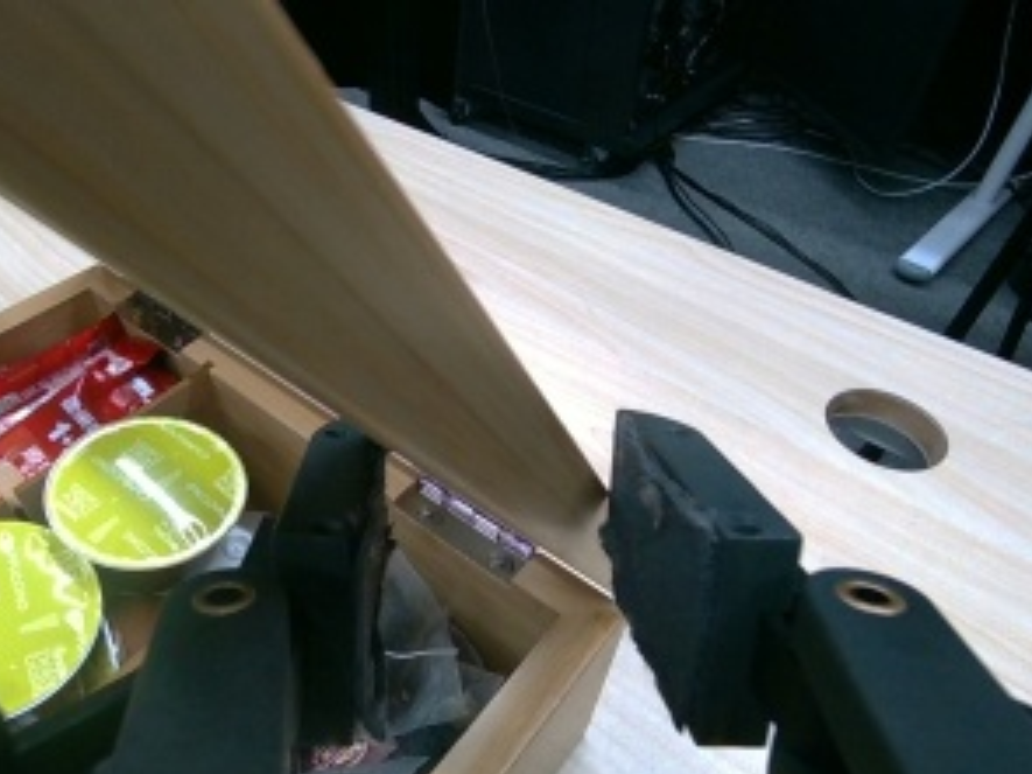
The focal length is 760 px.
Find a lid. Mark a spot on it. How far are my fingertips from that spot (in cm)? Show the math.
Where the fingertips would meet: pixel (492, 478), depth ≈ 11.2 cm
Lid: pixel (152, 124), depth ≈ 4.2 cm
Ahead = object depth - fingertip depth = 4.2 - 11.2 = -7.0 cm
Right of the fingertips ≈ -2.4 cm
Down from the fingertips ≈ -2.5 cm
Straight-line distance = √(ahead² + right² + down²) = √((-7.0)² + (-2.4)² + (-2.5)²) = 7.8 cm
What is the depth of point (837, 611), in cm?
6.6
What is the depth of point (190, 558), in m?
0.199
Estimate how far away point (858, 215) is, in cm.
167.6
